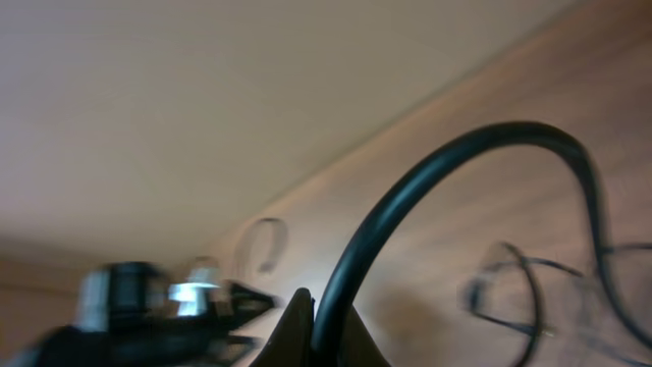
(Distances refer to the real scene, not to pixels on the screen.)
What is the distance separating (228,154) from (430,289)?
46.4 cm

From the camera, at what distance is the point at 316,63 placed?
551 millimetres

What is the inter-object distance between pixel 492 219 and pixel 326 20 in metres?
0.391

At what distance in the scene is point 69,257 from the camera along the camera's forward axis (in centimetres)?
91.4

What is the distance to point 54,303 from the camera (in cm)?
81.6

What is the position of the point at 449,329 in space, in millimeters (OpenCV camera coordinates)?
(185, 214, 479)

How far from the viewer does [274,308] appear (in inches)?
17.69

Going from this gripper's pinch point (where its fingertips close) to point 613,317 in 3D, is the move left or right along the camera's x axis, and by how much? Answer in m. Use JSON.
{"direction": "right", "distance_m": 0.333}

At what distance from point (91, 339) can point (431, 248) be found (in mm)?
467

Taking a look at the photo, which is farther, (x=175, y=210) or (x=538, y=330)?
(x=175, y=210)

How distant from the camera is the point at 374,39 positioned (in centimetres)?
53.1

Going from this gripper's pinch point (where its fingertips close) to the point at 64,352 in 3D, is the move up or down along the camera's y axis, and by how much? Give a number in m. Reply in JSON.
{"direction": "down", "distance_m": 0.122}

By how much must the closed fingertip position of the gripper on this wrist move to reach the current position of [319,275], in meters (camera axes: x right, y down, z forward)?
(-0.006, 0.155, 0.578)

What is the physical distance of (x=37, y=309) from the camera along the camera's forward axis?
2.560ft

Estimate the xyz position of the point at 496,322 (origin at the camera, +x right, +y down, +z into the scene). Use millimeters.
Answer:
(236, 190, 445)

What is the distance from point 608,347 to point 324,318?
18.33 inches

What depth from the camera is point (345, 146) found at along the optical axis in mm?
729

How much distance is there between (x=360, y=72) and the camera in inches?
22.85

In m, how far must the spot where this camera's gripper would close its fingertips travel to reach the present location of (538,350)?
0.446

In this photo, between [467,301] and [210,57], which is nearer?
[467,301]

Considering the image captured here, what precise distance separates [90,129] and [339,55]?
1.505 ft

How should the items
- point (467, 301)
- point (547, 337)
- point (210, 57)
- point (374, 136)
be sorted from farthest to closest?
point (374, 136)
point (210, 57)
point (467, 301)
point (547, 337)

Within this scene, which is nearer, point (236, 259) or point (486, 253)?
point (486, 253)

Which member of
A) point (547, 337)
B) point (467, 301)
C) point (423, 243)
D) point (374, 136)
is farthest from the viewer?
point (374, 136)

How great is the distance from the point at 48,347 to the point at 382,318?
1.440 feet

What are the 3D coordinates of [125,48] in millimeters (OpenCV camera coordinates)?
(-287, -196, 478)

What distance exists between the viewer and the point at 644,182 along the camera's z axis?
1.322 feet
